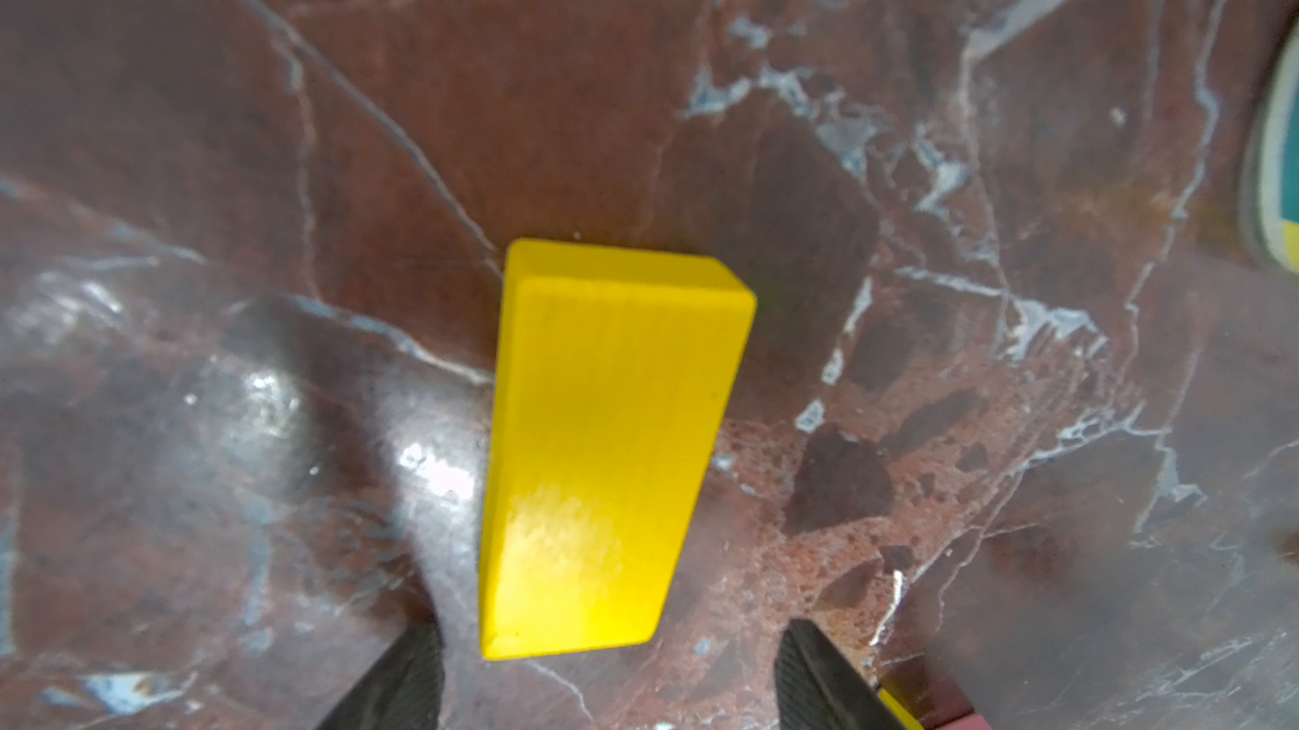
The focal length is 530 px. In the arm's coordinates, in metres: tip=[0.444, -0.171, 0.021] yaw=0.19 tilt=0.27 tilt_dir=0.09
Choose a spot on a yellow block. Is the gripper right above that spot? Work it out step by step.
Yellow block: at (609, 443)
Going straight down, the gripper lands at: (596, 599)
Offset right in the image: about -0.001 m
Offset up in the image: about 0.047 m
Image right, in the arm's axes = (cos(yaw), sin(yaw)) = (cos(0.19), sin(0.19)) = (0.982, 0.189)
Image up, in the arm's axes = (-sin(yaw), cos(yaw)) = (-0.189, 0.982)
Move = offset right * image right + offset up * image up = -0.001 * (0.982, 0.189) + 0.047 * (-0.189, 0.982) = (-0.010, 0.046) m
Goal = tip + move = (0.444, -0.171) + (-0.010, 0.046) = (0.434, -0.125) m
Length of the move = sqrt((-0.010)^2 + 0.046^2) = 0.047 m
Lined up (within 0.02 m)? 0.047 >= 0.02, so no
